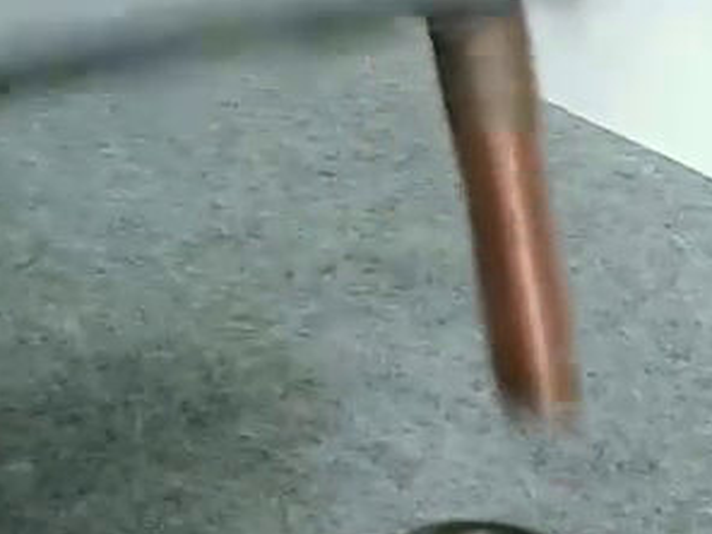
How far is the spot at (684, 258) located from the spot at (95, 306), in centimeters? About 22.5 centimeters apart.
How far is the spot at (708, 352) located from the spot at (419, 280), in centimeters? About 10.7 centimeters apart.
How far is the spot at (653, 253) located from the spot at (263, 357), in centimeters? About 17.3 centimeters apart.
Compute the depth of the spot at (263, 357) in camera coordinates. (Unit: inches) Depth: 13.6 inches.
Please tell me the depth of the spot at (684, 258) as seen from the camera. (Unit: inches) Roughly 16.9 inches from the viewpoint.
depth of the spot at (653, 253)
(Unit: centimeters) 42.8 centimeters from the camera.
